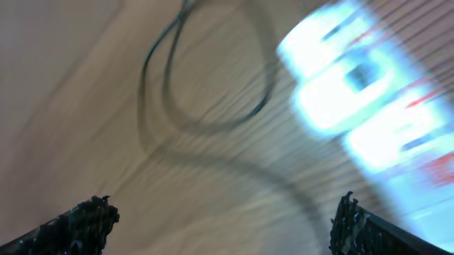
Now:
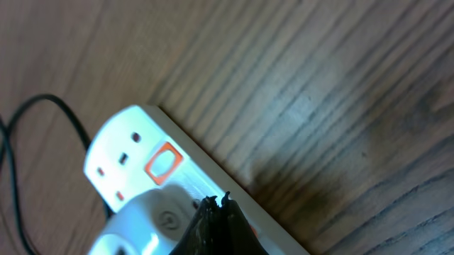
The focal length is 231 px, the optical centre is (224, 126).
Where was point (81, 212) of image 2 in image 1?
[232, 88]
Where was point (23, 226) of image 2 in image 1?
[164, 93]
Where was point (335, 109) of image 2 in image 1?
out of view
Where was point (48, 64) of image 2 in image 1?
out of view
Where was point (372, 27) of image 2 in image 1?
out of view
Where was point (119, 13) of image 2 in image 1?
out of view
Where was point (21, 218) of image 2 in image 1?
[165, 87]
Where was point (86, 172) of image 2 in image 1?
[280, 47]
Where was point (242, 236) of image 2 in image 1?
on the gripper
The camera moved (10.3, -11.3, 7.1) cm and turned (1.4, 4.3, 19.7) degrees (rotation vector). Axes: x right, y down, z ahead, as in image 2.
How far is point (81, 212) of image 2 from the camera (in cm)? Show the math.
In image 1: (232, 88)
Lens distortion: small
Corrected for the turn = (232, 88) rotated by (-1.4, -4.3, -19.7) degrees = (203, 96)
Shift in x = 203 - 81 = 122 px
Pixels from centre = 203 - 224 = -21 px
Depth = (focal length * move right - pixels from centre * move ahead) / shift = (231 * 10.3 - (-21) * 7.1) / 122 = (2379.3 - (-149.1)) / 122 = 2528.4 / 122 = 20.7 cm
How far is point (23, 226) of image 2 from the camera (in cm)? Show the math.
In image 1: (164, 93)
Lens distortion: small
Corrected for the turn = (164, 93) rotated by (-1.4, -4.3, -19.7) degrees = (139, 124)
Shift in x = 139 - 23 = 116 px
Pixels from centre = 139 - 224 = -85 px
Depth = (focal length * move right - pixels from centre * move ahead) / shift = (231 * 10.3 - (-85) * 7.1) / 116 = (2379.3 - (-603.5)) / 116 = 2982.8 / 116 = 25.7 cm
